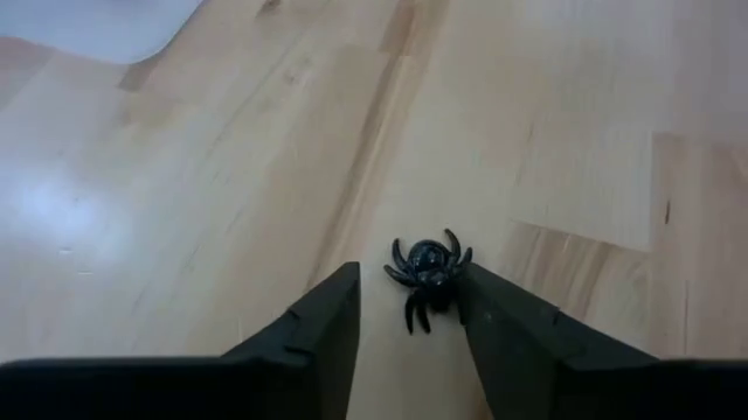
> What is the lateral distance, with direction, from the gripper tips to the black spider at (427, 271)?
0.2 inches right.
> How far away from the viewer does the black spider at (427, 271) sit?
4.6 inches.
